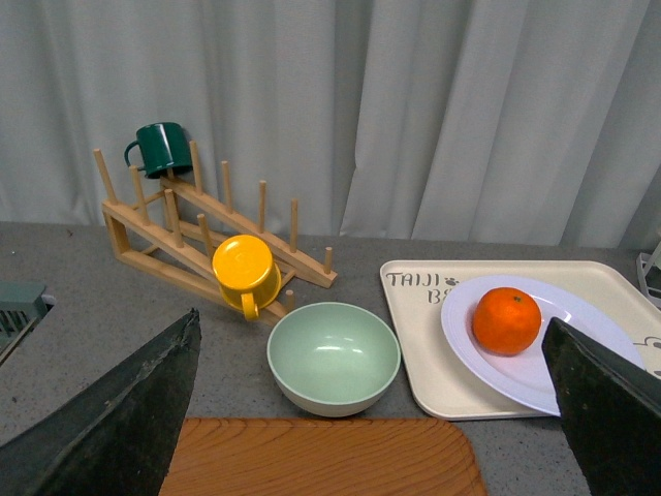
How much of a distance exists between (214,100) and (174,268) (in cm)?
25.4

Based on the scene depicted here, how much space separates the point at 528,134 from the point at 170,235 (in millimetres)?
542

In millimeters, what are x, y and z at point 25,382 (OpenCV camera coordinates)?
(-322, 136, 431)

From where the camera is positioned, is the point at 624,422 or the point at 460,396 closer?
the point at 624,422

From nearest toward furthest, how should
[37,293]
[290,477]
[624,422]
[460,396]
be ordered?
[624,422]
[290,477]
[460,396]
[37,293]

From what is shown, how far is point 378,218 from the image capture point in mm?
705

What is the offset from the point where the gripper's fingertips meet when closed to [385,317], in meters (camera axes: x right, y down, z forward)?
(0.064, 0.066, 0.448)

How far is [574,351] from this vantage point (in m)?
0.087

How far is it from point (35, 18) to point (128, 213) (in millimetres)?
293

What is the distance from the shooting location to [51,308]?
55.2cm

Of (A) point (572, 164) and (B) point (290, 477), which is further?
(A) point (572, 164)

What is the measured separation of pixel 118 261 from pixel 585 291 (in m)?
0.717

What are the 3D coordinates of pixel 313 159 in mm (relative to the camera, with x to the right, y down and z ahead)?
(-26, -146, 637)

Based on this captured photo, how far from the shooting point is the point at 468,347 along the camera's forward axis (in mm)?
484

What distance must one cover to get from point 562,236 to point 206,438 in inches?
26.87

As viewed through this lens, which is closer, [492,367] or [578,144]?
[492,367]

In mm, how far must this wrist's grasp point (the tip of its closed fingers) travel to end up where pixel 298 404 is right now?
314

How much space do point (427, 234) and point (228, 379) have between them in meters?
0.428

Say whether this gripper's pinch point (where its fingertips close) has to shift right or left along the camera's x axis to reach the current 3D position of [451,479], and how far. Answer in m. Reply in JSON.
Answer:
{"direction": "right", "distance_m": 0.097}

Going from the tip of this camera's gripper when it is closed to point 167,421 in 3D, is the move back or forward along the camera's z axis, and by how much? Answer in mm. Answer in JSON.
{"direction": "back", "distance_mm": 19}

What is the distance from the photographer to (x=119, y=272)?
0.602 metres

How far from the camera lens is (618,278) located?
2.135 feet

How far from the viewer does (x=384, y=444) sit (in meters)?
0.384

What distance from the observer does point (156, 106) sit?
2.024 ft

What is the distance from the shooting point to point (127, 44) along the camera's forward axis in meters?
0.568

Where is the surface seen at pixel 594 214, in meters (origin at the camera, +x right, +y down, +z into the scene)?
(0.461, -0.070, 0.714)

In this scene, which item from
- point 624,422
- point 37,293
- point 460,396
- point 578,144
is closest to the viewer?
point 624,422
